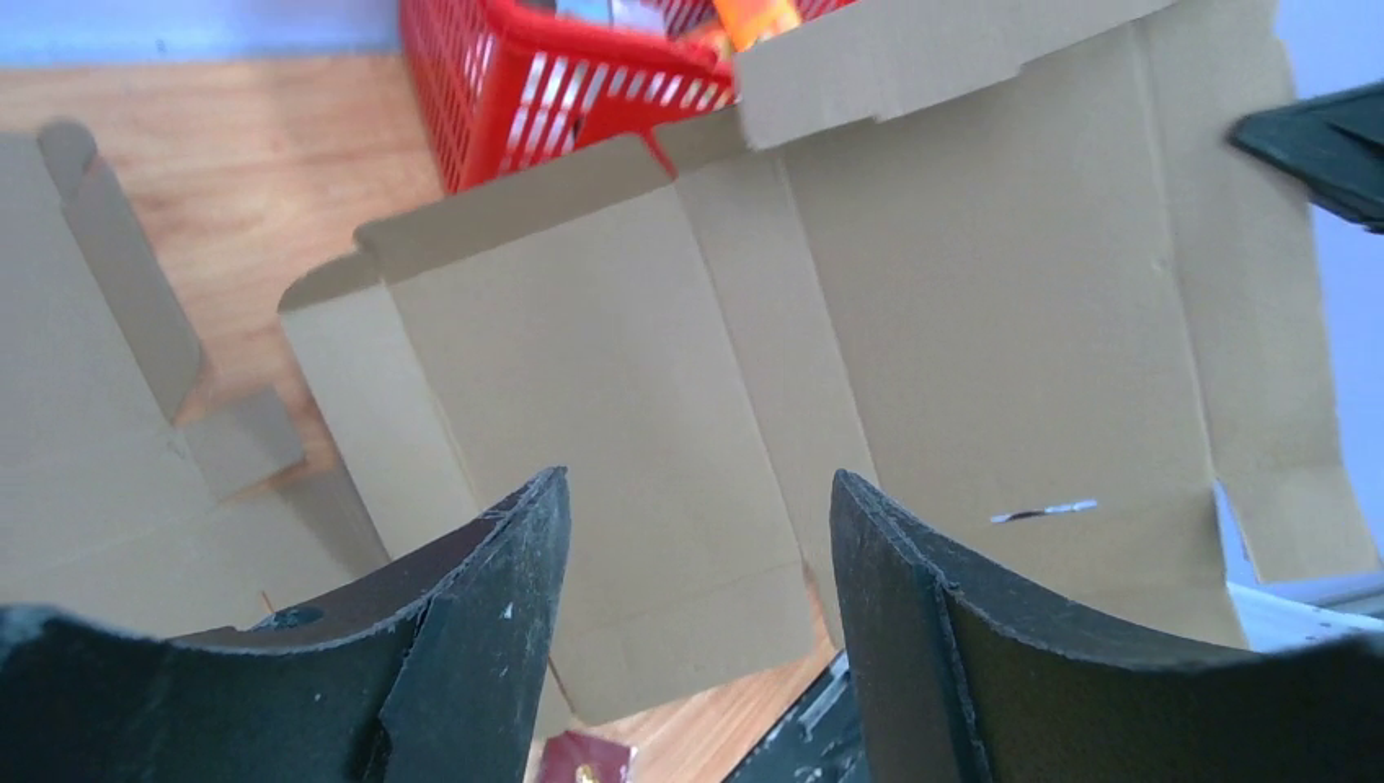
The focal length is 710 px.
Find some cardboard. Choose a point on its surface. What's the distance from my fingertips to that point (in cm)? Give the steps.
Where the fingertips would meet: at (698, 481), depth: about 14.9 cm
Cardboard: at (973, 297), depth: about 37.2 cm
Forward = object depth - fingertip depth = 37.2 - 14.9 = 22.3 cm
Right of the fingertips: about 14.3 cm
Down from the fingertips: about -7.1 cm
Total distance = sqrt(forward^2 + right^2 + down^2) = sqrt(22.3^2 + 14.3^2 + (-7.1)^2) = 27.4 cm
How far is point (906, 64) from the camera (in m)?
0.296
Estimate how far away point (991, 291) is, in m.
0.369
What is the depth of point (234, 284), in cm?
50.1
